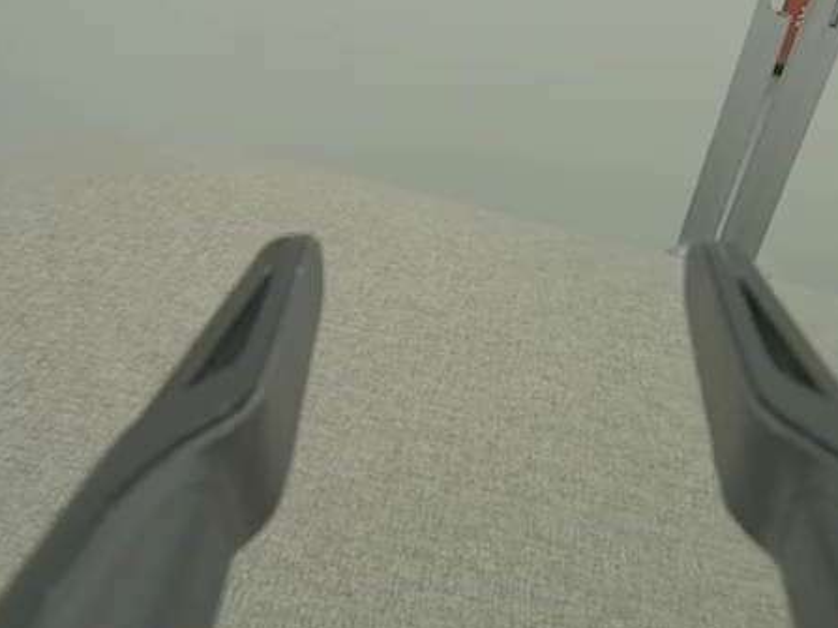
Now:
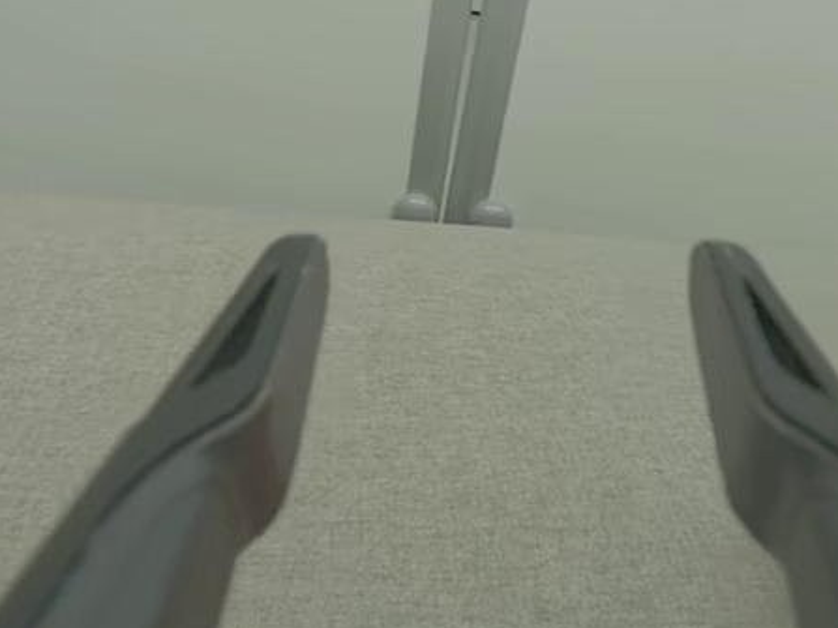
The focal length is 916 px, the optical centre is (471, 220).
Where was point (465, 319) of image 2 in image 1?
hidden
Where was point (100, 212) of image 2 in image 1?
[463, 211]
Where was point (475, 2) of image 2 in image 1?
[776, 73]
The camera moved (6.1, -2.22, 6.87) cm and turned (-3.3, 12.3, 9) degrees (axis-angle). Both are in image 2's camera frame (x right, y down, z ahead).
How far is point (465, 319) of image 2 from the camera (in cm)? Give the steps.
Same point in image 1: hidden, so can't triangulate
Depth by eye ≈ 39.6 cm
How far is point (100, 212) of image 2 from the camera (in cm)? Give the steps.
Same point in image 1: (463, 211)
Lens distortion: small
Corrected for the turn = (463, 211) rotated by (3.3, -12.3, -9) degrees = (258, 174)
Parallax in x = 258 - 100 = 158 px
Pixels from centre = 258 - 471 = -213 px
Depth = (focal length × move right - pixels from centre × move ahead) / parallax = (916 × 6.1 - (-213) × 6.87) / 158 = (5587.6 - (-1463.31)) / 158 = 7050.91 / 158 = 44.6 cm
